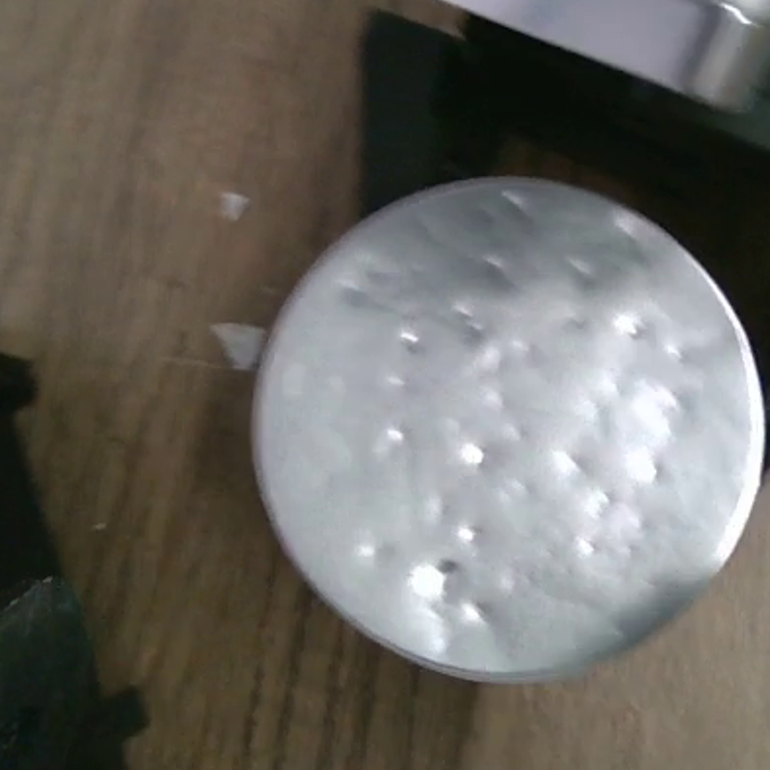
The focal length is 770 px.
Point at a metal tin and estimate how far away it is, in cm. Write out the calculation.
Pixel: (508, 414)
Edges: (305, 578), (707, 277)
Size in the image = √((707 − 305)² + (578 − 277)²) = 502 px
Physical size ≈ 7.9 cm
Depth = focal length × physical size ÷ size in the image = 770 × 7.9 ÷ 502 = 12.1 cm
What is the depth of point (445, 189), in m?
0.137
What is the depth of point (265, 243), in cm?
21.2
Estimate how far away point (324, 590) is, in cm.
11.8
